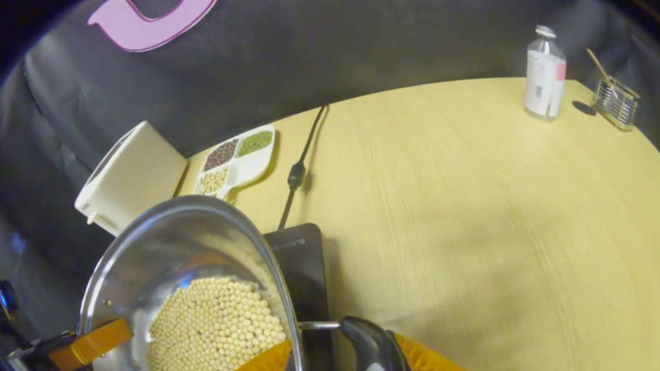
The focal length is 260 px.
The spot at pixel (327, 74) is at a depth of 0.45 m.
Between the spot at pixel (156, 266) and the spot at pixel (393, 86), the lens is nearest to the spot at pixel (156, 266).
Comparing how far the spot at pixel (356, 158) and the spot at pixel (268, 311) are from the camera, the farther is the spot at pixel (356, 158).
